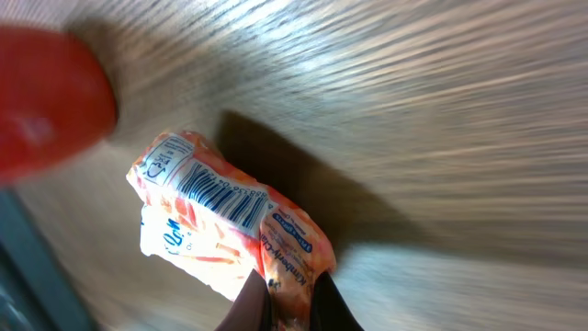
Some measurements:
- distance from fingertips to the packet at x=220, y=221: 1.1 inches.
